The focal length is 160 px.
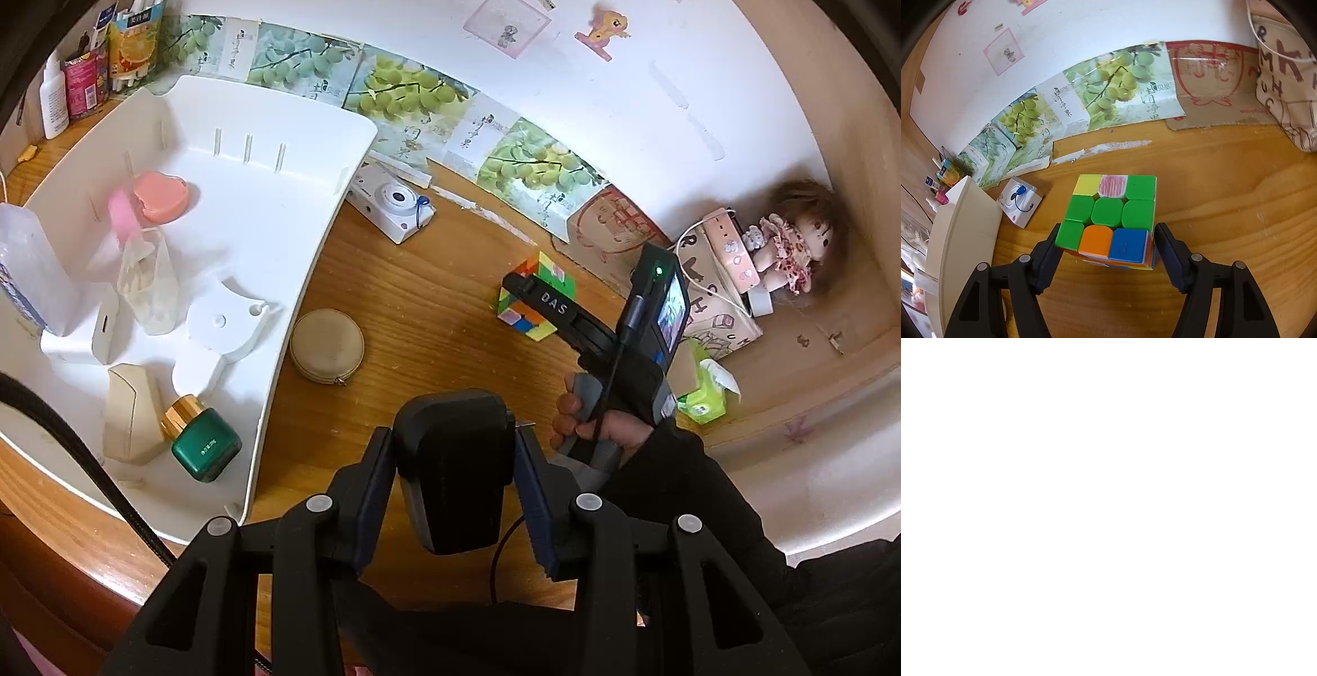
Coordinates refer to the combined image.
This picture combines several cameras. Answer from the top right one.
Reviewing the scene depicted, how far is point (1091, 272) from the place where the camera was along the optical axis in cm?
12.8

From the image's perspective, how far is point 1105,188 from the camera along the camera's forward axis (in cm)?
10.2

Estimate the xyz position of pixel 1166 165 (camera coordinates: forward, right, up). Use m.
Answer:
(0.163, 0.058, 0.019)

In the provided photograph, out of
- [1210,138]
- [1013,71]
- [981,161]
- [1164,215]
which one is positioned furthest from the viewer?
[981,161]

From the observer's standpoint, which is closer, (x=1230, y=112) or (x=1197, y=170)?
(x=1197, y=170)

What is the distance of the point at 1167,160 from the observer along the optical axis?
166 mm

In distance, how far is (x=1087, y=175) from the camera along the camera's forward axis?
0.370 feet

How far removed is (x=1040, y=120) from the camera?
0.913 feet

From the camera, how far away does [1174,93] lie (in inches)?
8.41

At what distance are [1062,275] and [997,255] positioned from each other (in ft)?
0.419

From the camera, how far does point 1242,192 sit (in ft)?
0.377

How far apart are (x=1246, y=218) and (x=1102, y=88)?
0.254 metres

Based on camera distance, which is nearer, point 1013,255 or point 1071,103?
point 1013,255

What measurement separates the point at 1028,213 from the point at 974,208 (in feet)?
0.291

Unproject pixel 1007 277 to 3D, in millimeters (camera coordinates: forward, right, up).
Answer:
(59, -53, -48)

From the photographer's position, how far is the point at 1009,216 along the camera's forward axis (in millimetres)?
181

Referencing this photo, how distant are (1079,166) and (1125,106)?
12.8cm
